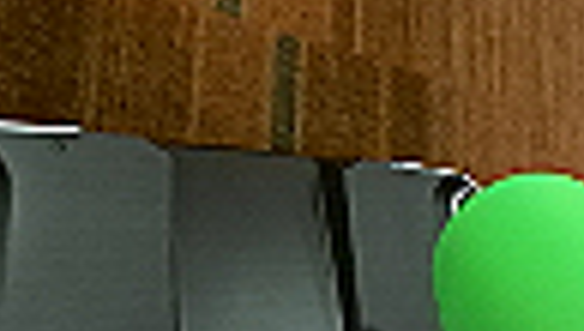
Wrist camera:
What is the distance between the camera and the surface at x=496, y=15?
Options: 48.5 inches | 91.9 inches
48.5 inches
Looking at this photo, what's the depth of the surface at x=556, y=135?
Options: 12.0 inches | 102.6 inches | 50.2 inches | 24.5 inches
50.2 inches
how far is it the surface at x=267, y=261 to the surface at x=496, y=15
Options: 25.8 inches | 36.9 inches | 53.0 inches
36.9 inches
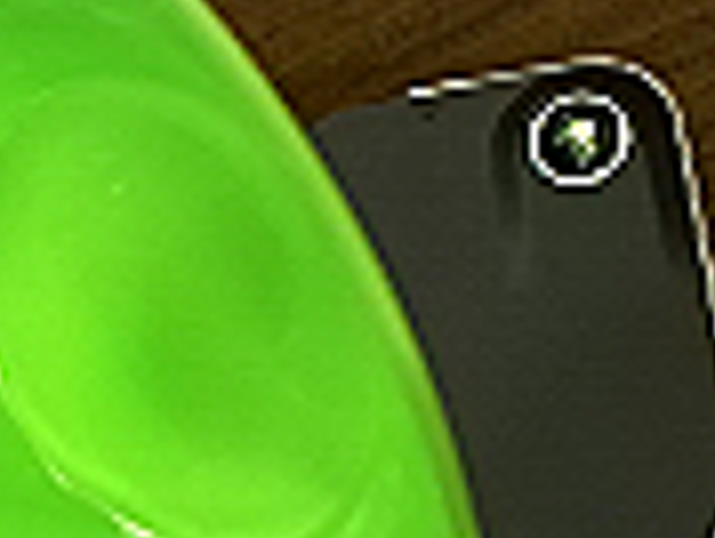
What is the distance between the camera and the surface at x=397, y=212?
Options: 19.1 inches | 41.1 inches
19.1 inches
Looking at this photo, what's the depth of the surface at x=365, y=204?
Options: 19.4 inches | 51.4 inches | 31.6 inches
19.4 inches
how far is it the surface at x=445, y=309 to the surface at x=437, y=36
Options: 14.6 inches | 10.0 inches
14.6 inches
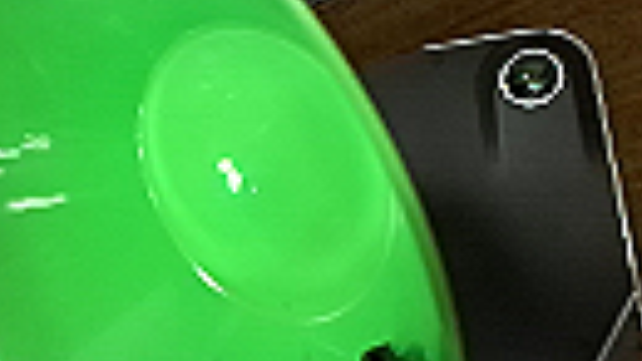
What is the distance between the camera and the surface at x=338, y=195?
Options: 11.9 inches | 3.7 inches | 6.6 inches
6.6 inches
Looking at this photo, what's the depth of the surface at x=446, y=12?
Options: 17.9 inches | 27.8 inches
27.8 inches
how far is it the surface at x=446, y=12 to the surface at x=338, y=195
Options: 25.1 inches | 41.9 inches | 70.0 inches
25.1 inches
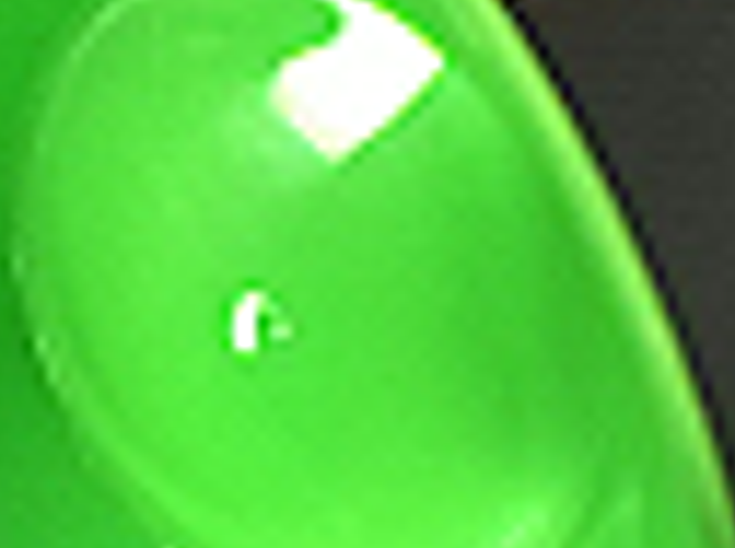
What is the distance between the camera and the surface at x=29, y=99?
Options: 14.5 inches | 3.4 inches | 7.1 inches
7.1 inches
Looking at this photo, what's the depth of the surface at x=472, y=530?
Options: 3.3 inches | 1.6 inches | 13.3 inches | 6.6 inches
6.6 inches
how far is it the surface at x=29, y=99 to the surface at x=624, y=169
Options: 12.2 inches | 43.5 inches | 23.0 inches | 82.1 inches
12.2 inches
